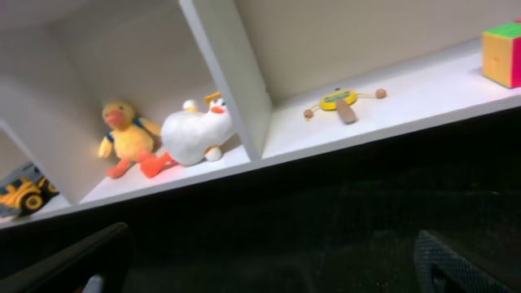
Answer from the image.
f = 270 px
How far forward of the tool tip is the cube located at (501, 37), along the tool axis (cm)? 20.9
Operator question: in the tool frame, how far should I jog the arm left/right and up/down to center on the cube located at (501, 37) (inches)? 9.1 right, 1.8 up
